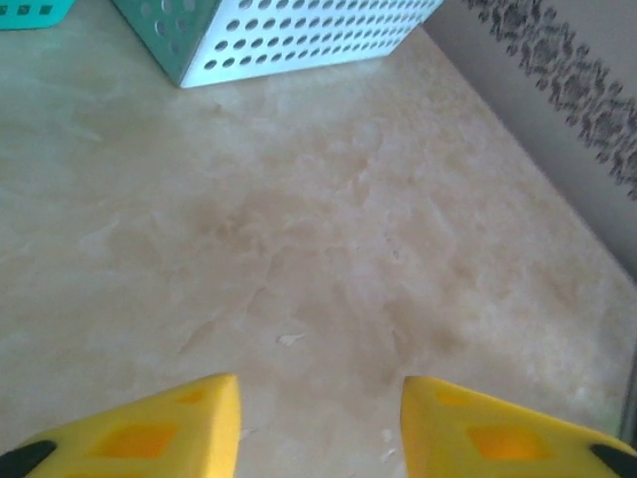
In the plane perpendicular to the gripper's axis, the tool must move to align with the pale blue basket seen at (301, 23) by 1.2 centimeters left and 6.6 centimeters up.
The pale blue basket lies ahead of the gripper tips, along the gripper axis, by 25.4 centimeters.
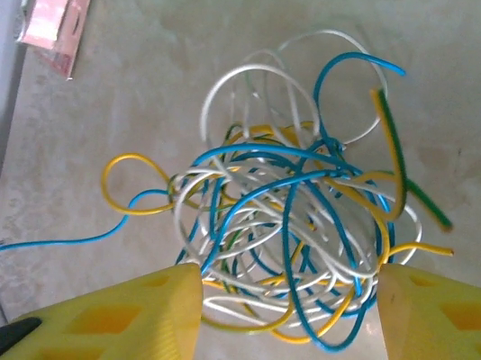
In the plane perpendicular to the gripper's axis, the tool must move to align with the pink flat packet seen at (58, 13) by 20.2 centimeters left and 4.4 centimeters up.
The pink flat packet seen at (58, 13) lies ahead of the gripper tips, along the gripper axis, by 26.3 centimeters.
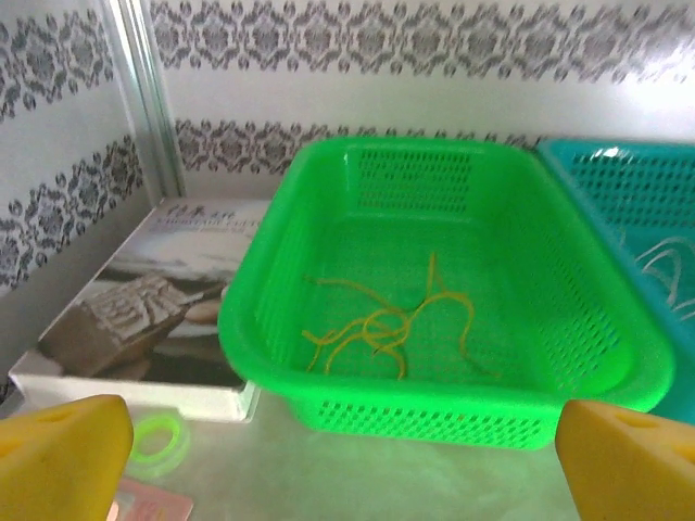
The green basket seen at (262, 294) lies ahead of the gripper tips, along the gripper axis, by 19.5 centimeters.
